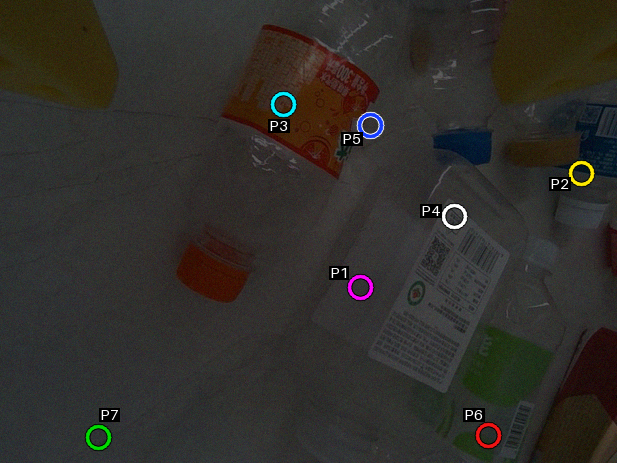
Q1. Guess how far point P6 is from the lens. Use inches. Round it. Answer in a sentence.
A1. Point P6 sits about 8in away.

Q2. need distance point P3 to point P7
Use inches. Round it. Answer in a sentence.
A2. The distance is about 7in.

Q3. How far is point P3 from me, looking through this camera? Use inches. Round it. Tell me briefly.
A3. Looks like 6in.

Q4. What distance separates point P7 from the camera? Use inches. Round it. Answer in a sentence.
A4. I'd say 7in.

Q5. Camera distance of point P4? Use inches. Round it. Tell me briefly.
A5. Close to 7in.

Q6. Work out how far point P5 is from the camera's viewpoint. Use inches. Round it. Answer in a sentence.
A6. I'd estimate 9in.

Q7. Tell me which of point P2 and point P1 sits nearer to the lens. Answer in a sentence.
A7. Point P1 is nearer.

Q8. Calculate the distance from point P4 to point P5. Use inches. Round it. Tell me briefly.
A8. Roughly 3in.

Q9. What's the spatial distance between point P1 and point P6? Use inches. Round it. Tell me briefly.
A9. Just about 5in.

